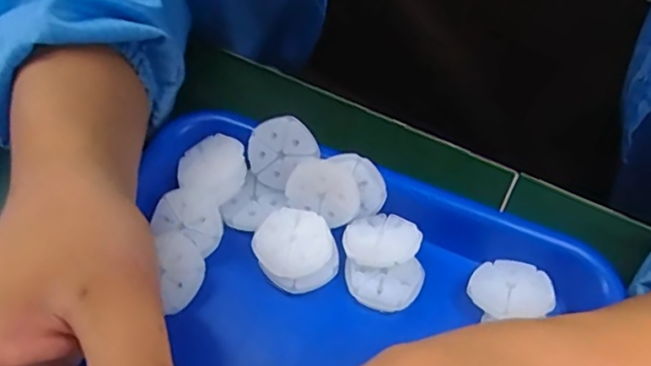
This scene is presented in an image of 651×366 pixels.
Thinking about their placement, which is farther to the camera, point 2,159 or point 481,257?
point 2,159

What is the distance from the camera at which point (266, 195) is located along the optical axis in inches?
11.71

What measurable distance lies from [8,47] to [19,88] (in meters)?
0.018

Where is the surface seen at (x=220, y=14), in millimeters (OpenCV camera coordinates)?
(-69, -111, 361)

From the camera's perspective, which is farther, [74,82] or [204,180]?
[204,180]

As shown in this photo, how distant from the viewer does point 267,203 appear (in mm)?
295

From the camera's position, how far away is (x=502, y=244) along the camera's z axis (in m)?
0.281

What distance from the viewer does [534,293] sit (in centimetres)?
25.8

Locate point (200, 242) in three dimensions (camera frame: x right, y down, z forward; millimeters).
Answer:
(-62, 29, 271)

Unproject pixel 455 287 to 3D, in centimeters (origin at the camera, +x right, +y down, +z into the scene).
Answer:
(6.6, 5.3, 27.8)

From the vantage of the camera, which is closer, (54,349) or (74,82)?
(54,349)

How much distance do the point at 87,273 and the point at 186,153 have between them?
144 mm

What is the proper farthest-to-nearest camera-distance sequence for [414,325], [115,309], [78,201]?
[414,325] > [78,201] > [115,309]

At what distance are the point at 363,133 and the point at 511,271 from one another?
0.176 meters

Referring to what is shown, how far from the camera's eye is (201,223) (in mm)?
274

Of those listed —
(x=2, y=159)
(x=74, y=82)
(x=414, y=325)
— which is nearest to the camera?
(x=74, y=82)

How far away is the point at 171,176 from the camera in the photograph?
0.973 feet

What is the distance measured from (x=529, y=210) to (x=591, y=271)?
0.058m

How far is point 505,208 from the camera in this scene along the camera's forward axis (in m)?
0.315

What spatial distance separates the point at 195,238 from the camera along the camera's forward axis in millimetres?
271

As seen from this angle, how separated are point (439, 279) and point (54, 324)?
0.594 ft

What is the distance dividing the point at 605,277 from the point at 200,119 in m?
0.220

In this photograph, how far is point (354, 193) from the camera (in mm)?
278
